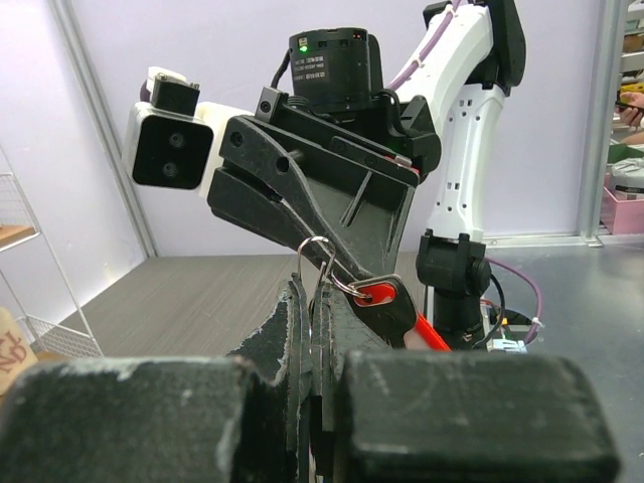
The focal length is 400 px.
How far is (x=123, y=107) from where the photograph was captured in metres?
0.89

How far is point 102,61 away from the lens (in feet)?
2.80

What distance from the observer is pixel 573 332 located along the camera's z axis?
524mm

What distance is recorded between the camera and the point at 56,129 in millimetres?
807

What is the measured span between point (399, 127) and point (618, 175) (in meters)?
0.64

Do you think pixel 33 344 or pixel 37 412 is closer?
pixel 37 412

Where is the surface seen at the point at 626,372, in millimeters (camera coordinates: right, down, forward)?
(350, 149, 451)

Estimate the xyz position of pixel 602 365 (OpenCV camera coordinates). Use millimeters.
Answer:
(333, 146, 466)

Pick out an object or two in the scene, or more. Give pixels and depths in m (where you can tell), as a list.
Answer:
- keyring (315,257)
- red-headed key (379,295): 0.134 m

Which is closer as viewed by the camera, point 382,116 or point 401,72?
point 382,116

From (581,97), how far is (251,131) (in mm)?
700

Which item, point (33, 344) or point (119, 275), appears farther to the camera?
point (119, 275)

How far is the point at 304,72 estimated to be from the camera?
26.2cm

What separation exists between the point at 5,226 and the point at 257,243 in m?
0.50

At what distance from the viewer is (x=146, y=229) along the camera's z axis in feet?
3.32

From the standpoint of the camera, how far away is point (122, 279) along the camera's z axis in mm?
921

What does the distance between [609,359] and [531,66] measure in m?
0.48

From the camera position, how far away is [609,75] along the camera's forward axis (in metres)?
0.63
